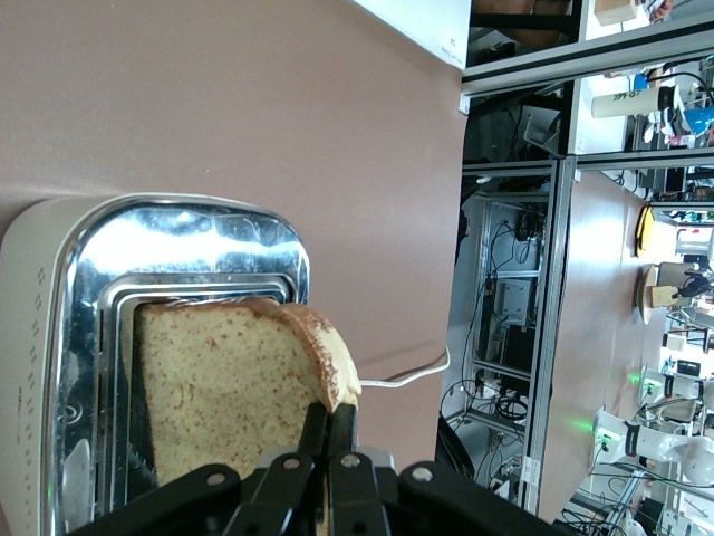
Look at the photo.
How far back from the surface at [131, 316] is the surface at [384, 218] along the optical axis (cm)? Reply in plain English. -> Close to 41.3 centimetres.
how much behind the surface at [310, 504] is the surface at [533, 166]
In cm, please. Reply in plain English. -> Depth difference is 123.9 centimetres.
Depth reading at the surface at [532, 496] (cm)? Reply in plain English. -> I'd estimate 133.3 centimetres.
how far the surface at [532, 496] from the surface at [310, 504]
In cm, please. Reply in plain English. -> Roughly 148.2 centimetres.
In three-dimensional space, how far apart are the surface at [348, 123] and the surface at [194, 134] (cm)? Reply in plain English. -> Straight line: 21.4 centimetres.
